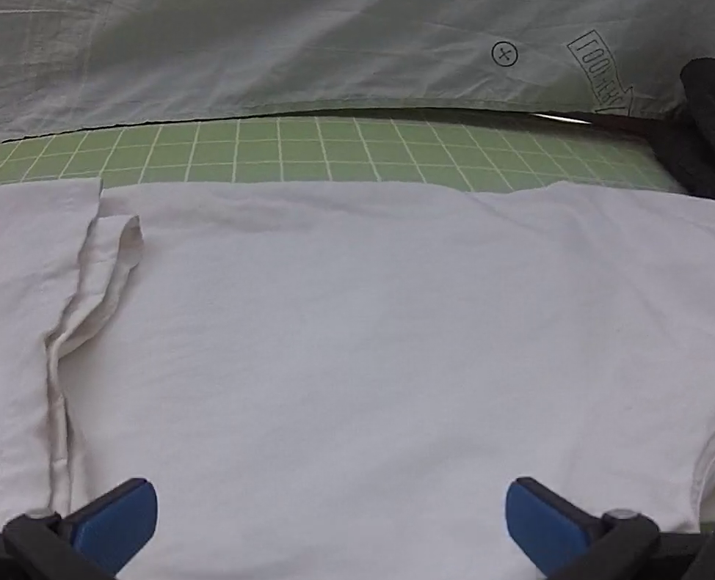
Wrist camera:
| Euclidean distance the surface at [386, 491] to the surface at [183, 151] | 35.8 cm. |
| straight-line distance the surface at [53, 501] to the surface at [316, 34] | 46.3 cm. |
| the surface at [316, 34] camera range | 49.4 cm. |
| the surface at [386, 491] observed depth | 20.5 cm. |
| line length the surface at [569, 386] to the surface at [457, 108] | 42.6 cm. |
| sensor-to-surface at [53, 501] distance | 17.9 cm. |
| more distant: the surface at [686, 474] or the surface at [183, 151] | The surface at [183, 151]. |
